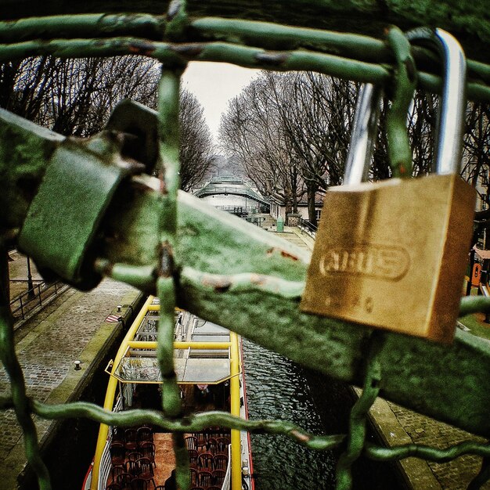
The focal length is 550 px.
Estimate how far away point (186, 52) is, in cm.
13.9
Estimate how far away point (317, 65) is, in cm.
13.9
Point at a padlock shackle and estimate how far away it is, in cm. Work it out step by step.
Pixel: (448, 98)
Opposite edges: (441, 29), (454, 173)
Apparent span = √((454 − 441)² + (173 − 29)²) = 145 px
Actual span ≈ 3.6 cm
Distance from the camera = focal length × actual span ÷ apparent span = 550 × 3.6 ÷ 145 = 13.7 cm
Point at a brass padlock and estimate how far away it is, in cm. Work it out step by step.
Pixel: (397, 232)
Opposite edges: (371, 326), (451, 37)
Apparent span = √((451 − 371)² + (326 − 37)²) = 300 px
Actual span ≈ 7.2 cm
Distance from the camera = focal length × actual span ÷ apparent span = 550 × 7.2 ÷ 300 = 13.2 cm
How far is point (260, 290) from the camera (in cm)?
14.4
